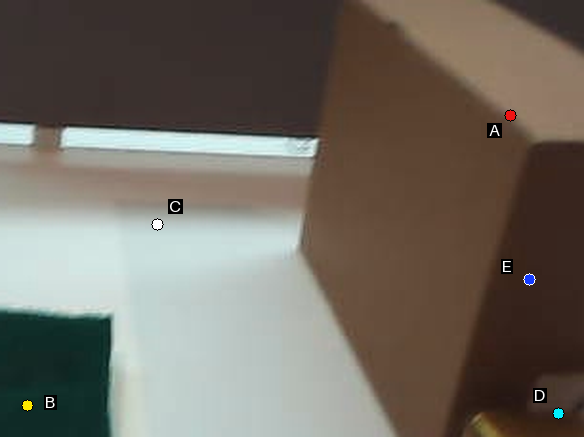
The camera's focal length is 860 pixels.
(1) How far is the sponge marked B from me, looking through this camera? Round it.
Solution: 14 inches
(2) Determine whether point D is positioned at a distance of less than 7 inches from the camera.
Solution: No
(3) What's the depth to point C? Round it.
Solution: 23 inches
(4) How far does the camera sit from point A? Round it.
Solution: 14 inches
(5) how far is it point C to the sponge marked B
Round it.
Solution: 10 inches
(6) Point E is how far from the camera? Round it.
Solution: 14 inches
